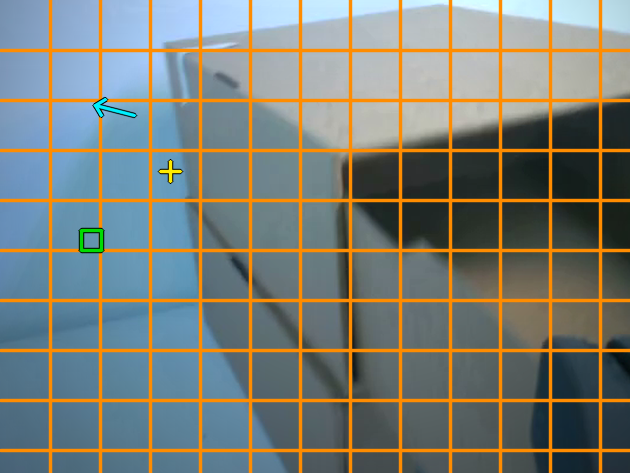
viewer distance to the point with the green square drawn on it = 70.7 cm
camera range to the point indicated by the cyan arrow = 64.2 cm
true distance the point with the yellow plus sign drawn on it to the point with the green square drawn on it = 10.5 cm
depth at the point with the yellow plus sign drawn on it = 68.9 cm
